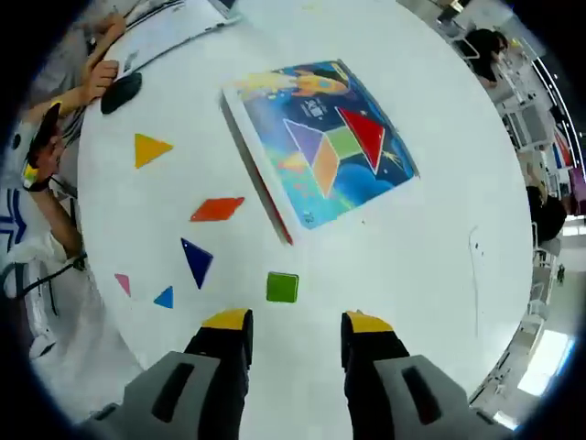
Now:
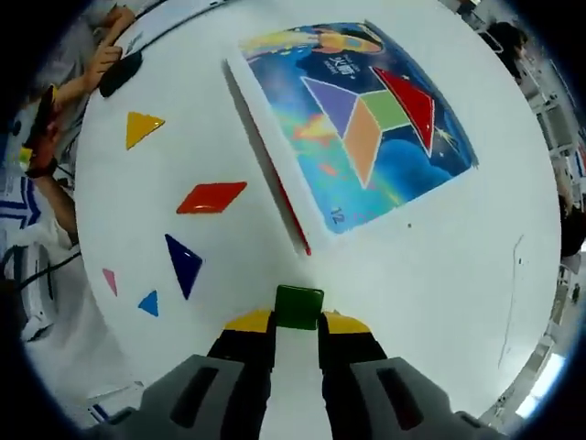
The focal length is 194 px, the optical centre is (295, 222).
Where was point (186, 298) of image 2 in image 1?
[199, 288]
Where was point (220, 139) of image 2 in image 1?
[222, 165]
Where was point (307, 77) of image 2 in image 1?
[287, 119]
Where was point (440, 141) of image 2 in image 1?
[386, 161]
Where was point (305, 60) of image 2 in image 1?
[286, 103]
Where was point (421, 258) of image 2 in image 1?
[374, 247]
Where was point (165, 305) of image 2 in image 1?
[179, 297]
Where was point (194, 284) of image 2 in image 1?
[206, 276]
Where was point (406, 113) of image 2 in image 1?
[359, 143]
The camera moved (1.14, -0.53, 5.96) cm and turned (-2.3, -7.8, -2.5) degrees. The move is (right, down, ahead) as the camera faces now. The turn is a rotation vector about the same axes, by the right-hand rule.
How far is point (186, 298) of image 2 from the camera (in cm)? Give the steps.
In image 1: (199, 288)
Lens distortion: too large to triangulate
Depth by eye ≈ 13.6 cm
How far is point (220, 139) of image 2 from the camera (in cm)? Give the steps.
In image 1: (222, 165)
Lens distortion: too large to triangulate
Depth by eye ≈ 13.8 cm
